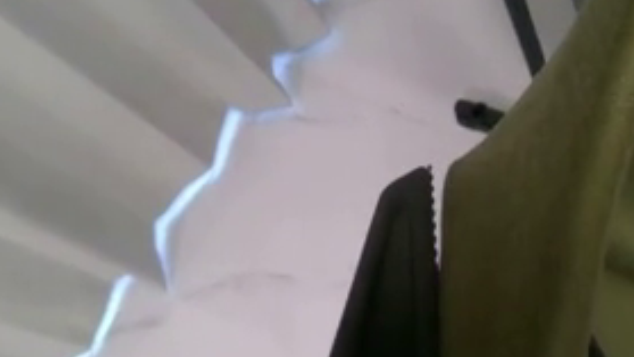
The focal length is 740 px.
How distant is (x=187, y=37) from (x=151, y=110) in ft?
0.472

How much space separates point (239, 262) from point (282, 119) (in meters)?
0.301

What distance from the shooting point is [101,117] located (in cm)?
127.5

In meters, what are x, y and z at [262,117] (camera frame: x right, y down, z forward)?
(-0.105, -0.121, 1.509)

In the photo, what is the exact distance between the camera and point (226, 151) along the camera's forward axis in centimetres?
150.5

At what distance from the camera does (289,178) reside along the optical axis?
141.2 centimetres

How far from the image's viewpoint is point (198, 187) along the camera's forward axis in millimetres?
1493

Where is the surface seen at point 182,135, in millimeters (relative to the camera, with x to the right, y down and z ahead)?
(-247, -79, 1416)

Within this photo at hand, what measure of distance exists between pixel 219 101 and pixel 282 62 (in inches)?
6.01

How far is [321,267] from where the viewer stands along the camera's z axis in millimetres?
1294

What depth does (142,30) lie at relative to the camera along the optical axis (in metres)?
1.274

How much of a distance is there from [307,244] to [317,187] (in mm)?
112

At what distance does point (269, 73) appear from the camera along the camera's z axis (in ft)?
4.758

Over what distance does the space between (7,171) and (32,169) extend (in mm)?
44

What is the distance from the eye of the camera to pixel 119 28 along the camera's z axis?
1.244 m

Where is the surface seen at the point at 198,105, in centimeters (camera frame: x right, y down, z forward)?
(-22.0, -13.6, 143.7)

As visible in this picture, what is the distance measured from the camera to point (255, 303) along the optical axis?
1324mm

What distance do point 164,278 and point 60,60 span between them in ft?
1.532
